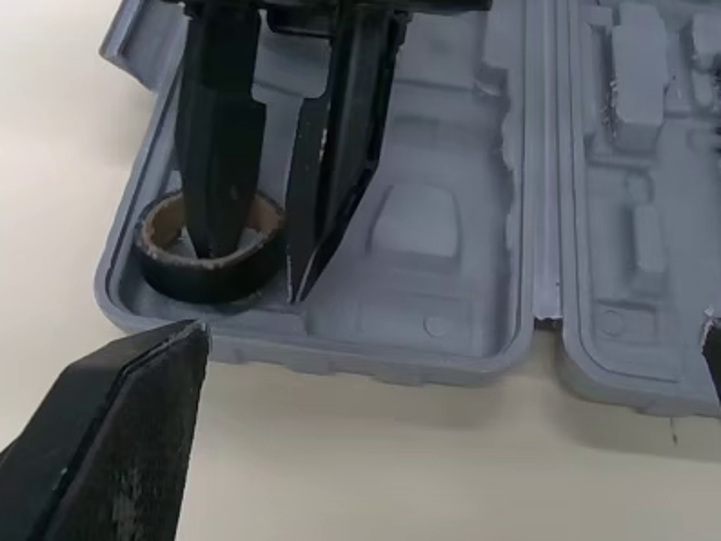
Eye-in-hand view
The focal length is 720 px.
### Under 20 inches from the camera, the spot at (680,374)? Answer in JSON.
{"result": true}

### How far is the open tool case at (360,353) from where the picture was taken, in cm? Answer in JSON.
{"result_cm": 18.9}

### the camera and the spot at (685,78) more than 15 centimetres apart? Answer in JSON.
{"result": true}

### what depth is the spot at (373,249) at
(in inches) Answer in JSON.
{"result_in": 8.6}

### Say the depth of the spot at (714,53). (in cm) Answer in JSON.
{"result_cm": 25.0}

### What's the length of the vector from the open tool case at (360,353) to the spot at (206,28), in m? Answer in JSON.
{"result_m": 0.090}

